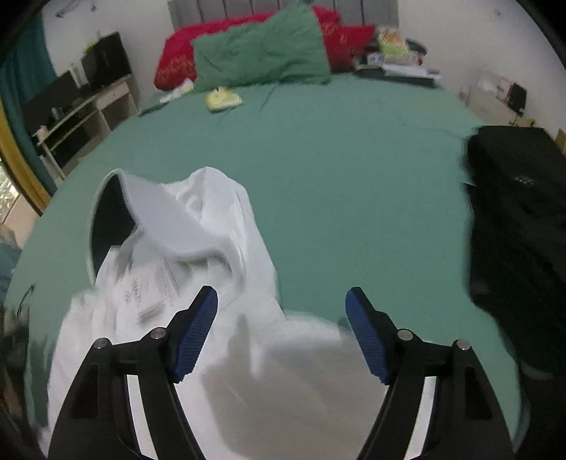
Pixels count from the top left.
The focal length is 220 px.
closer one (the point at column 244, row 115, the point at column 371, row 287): The point at column 371, row 287
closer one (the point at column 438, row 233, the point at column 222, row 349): The point at column 222, row 349
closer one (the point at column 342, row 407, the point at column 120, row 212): The point at column 342, row 407
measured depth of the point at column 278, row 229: 0.243 m
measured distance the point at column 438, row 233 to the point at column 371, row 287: 0.113 m
